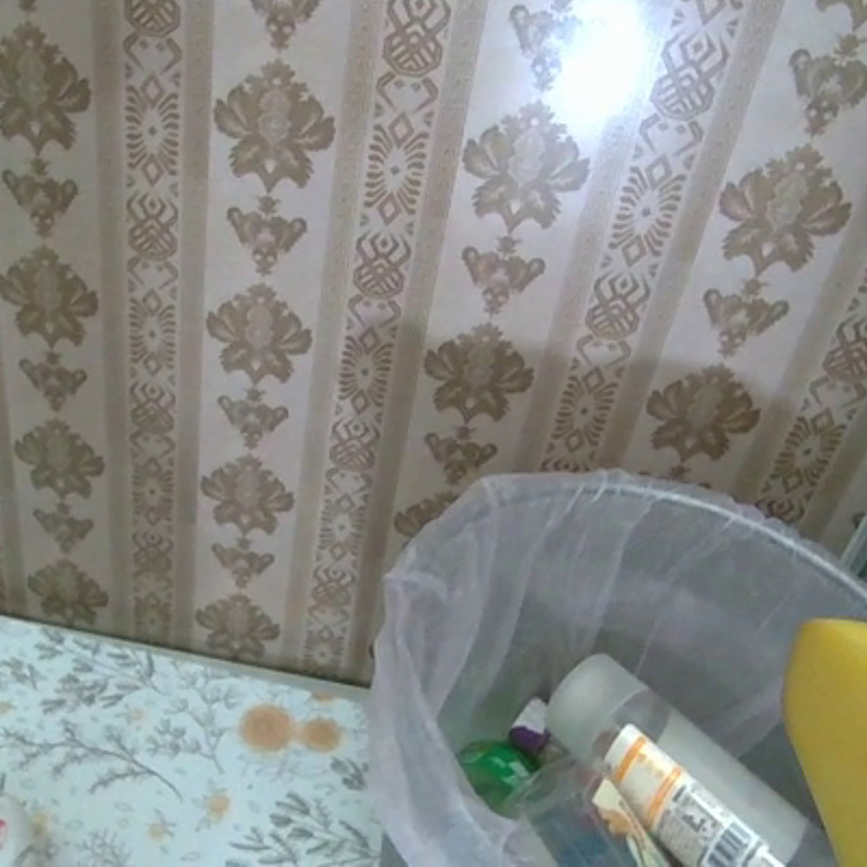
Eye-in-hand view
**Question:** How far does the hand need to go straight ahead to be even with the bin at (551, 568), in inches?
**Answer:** approximately 12.4 in

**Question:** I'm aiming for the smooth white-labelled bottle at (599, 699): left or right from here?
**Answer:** right

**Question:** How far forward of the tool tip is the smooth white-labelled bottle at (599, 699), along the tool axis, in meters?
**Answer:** approximately 0.275 m

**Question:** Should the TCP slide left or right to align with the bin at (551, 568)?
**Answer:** right

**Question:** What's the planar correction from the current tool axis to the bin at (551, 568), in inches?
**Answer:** 4.4 in to the right, 9.8 in down

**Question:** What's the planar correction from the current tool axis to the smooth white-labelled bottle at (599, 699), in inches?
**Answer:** 5.4 in to the right, 12.1 in down

